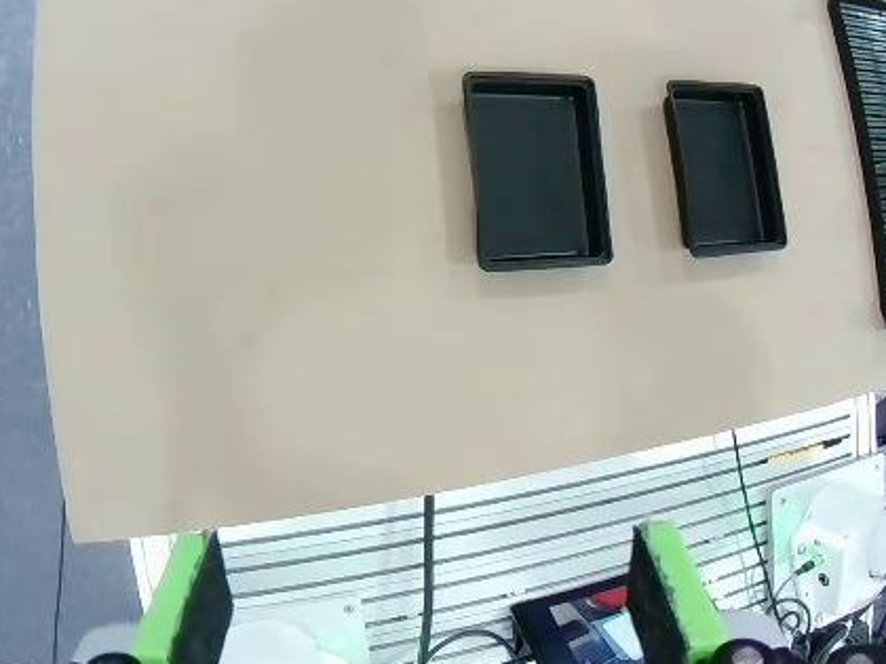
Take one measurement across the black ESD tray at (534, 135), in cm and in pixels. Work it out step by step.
Actual size ~ 18.7 cm
Edges: (529, 75), (545, 266)
Apparent size = sqrt((545 - 529)**2 + (266 - 75)**2) = 192 px
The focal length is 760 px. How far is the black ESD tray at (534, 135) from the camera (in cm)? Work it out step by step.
Depth = focal length * actual size / apparent size = 760 * 18.7 / 192 = 74.0 cm
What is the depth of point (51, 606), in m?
1.365
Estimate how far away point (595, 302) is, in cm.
75.0
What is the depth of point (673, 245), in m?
0.779
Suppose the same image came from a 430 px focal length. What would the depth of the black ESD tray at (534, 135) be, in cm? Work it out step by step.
Depth = focal length * actual size / apparent size = 430 * 18.7 / 192 = 41.9 cm
